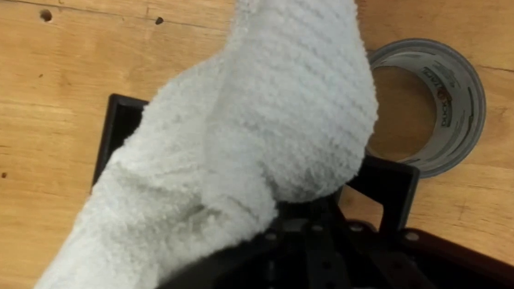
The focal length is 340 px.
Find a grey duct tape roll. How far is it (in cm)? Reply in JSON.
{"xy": [425, 56], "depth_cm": 22.7}
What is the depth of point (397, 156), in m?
0.271
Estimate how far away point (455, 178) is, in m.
0.271
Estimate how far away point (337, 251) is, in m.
0.105
